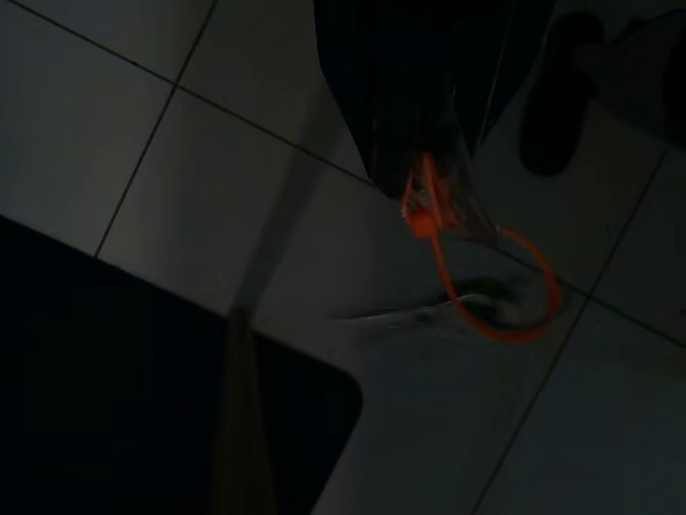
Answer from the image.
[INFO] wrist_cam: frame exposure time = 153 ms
How far away from the viewer does pixel [221, 238] sit in mm?
Answer: about 713 mm
Say how far pixel [429, 329] is from pixel [221, 238]. Answer in mm.
Answer: about 296 mm
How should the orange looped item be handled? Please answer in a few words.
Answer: Gently, without snagging the loop.
How far are pixel [277, 135] and the spot near [480, 276] from each other in mm?
Answer: about 321 mm
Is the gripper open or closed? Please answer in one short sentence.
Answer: The gripper appears to be closed.
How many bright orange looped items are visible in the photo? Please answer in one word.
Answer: One
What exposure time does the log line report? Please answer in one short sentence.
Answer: The reported exposure time is 153 ms.
